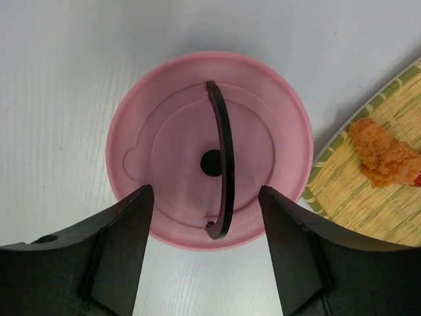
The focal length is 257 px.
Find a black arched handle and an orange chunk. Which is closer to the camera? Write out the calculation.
Black arched handle: at (224, 164), depth ≈ 13.0 cm
Orange chunk: at (384, 154), depth ≈ 20.1 cm
Compare the depths: 13.0 < 20.1
Closer to the camera: black arched handle
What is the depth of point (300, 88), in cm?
21.3
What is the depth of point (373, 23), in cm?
20.2
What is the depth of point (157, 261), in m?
0.26
